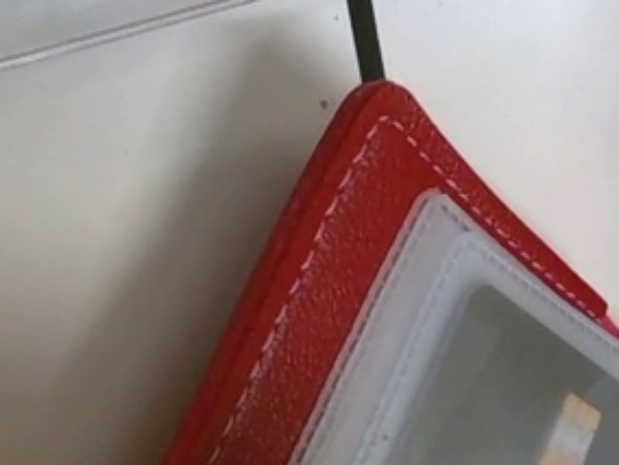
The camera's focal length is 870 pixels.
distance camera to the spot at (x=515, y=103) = 123 millimeters
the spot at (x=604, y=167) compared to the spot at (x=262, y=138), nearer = the spot at (x=262, y=138)
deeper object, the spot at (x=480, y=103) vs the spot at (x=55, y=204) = the spot at (x=480, y=103)
